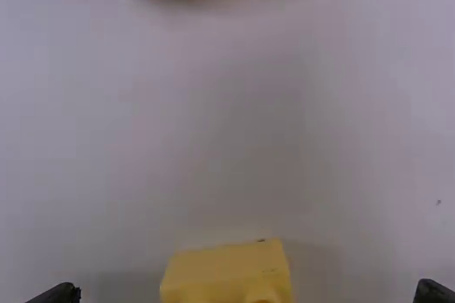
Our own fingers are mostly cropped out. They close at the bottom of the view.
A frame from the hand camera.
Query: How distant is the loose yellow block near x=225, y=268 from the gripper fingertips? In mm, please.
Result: Roughly 16 millimetres
